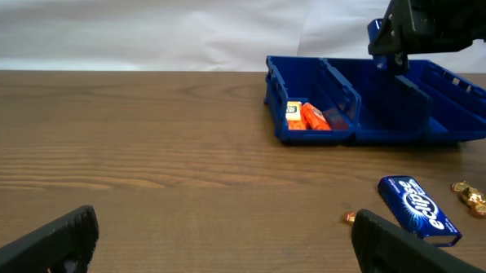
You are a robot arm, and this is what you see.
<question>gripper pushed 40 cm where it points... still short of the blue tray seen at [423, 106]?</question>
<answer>No.</answer>
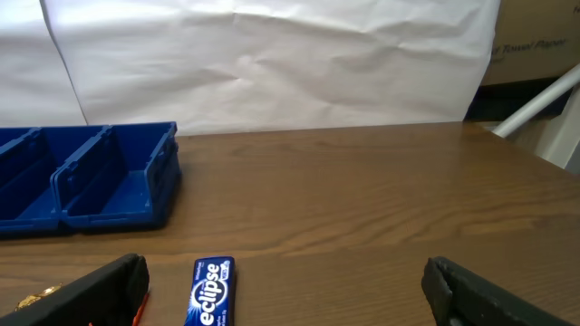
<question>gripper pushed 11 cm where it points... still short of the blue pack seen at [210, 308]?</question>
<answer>No.</answer>
